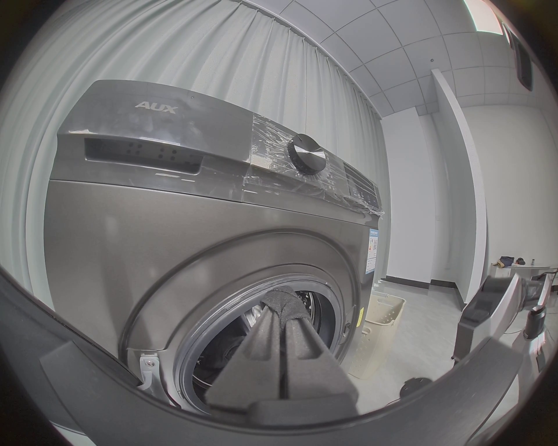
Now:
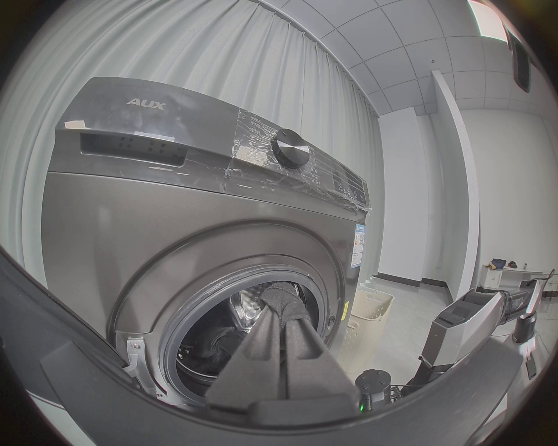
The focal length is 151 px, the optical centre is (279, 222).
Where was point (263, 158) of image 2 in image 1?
[281, 164]
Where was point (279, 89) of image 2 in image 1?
[283, 94]
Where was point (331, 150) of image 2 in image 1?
[337, 154]
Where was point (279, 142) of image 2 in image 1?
[296, 147]
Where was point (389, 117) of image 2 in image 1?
[391, 118]
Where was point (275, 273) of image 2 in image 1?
[294, 283]
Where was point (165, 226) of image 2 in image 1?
[180, 239]
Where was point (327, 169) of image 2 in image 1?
[341, 174]
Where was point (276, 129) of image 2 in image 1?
[291, 134]
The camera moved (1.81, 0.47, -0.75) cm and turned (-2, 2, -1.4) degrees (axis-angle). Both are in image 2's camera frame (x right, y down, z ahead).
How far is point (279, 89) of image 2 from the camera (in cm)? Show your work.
Match in image 1: (283, 94)
Lens distortion: too large to triangulate
Depth ≈ 87.6 cm
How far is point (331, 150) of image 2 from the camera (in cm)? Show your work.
Match in image 1: (337, 154)
Lens distortion: too large to triangulate
Depth ≈ 121.9 cm
